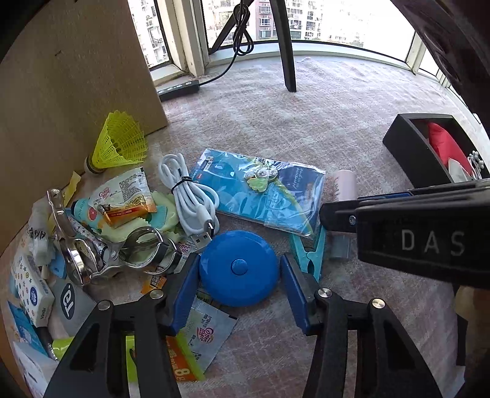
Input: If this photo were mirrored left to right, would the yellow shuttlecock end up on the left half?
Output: no
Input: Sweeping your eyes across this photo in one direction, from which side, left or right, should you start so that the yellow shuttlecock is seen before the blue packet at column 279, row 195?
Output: left
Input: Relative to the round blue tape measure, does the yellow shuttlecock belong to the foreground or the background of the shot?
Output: the background
